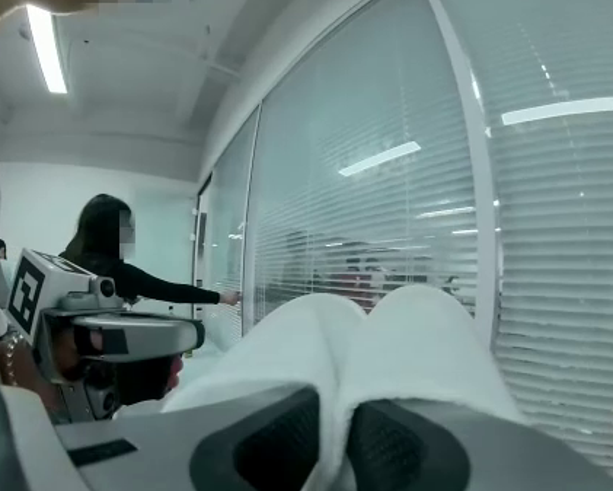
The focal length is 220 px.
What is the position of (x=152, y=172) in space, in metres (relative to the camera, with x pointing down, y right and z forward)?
(-0.948, -1.943, 2.509)

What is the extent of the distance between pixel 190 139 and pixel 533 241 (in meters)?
3.48

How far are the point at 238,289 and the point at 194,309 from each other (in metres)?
1.81

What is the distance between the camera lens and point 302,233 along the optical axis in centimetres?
75.3

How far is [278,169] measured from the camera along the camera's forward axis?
93.5cm

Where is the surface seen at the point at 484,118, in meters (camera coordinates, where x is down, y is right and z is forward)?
(-0.260, 0.330, 0.320)

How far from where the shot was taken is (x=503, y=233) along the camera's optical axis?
0.29 meters

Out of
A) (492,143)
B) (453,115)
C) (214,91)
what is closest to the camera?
(492,143)

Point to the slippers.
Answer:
[369, 344]

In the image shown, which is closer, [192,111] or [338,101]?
[338,101]

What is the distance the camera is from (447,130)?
1.264 feet

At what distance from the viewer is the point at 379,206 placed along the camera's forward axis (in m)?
0.51

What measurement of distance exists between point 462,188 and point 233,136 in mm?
1652

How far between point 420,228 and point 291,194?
1.721 feet

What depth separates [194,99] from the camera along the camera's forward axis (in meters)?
2.35

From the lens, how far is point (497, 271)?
11.02 inches

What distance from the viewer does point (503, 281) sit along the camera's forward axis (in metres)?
0.28

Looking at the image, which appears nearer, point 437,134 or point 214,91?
point 437,134
